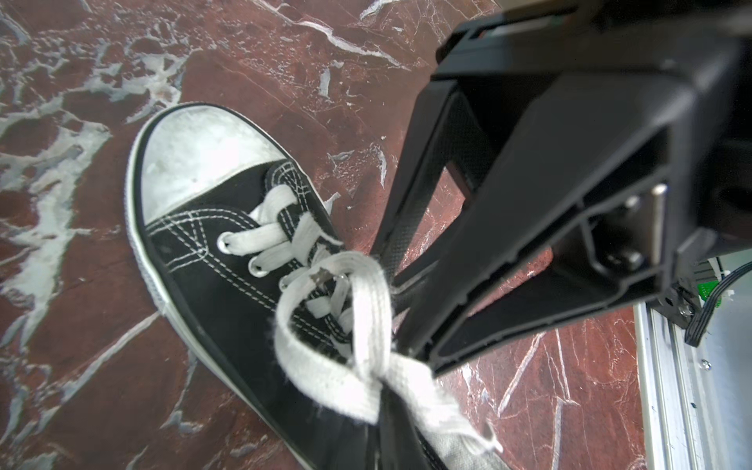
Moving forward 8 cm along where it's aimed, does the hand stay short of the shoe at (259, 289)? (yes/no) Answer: no
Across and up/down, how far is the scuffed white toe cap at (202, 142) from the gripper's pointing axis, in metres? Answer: left by 0.084 m, up by 0.068 m
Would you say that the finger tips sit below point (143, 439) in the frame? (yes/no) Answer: no
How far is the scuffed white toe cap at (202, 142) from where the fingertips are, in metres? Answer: approximately 0.129 m
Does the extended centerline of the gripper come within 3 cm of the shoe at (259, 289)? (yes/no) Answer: no
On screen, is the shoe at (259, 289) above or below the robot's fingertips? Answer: above
